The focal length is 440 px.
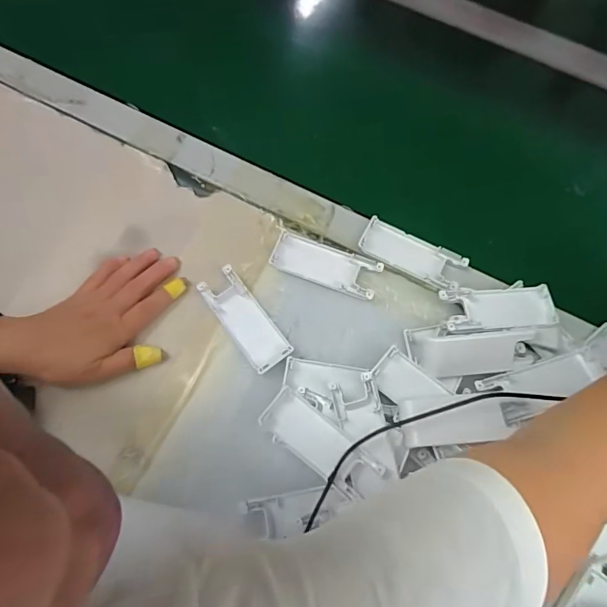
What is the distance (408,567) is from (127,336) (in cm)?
31.2

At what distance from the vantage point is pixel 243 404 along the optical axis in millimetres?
393

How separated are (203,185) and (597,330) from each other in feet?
1.382

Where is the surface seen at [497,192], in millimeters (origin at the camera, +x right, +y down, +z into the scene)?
(430, -247, 983)

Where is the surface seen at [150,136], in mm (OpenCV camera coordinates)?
(-167, -183, 485)

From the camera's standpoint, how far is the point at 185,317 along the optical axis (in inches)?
16.72

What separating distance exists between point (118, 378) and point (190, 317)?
0.084m

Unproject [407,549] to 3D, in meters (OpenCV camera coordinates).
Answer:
(0.047, 0.110, 0.199)

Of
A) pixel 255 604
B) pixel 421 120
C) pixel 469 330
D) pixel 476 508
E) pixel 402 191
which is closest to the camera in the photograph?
pixel 255 604

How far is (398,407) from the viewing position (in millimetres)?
390

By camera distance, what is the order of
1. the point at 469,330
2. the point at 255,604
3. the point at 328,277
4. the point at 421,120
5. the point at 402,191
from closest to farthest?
the point at 255,604 < the point at 469,330 < the point at 328,277 < the point at 421,120 < the point at 402,191

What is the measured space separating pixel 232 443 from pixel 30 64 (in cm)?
48.4

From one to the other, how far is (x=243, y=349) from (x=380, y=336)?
0.428ft

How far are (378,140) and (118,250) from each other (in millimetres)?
749

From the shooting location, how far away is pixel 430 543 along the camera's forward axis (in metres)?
0.203

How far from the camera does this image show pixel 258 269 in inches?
17.24

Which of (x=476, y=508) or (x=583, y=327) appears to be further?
(x=583, y=327)

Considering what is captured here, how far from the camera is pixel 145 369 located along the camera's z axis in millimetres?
409

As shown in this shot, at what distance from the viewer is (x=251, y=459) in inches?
14.57

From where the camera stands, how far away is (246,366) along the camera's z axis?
0.405 metres

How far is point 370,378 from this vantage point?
378mm

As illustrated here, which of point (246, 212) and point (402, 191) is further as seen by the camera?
point (402, 191)

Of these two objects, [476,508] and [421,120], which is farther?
[421,120]
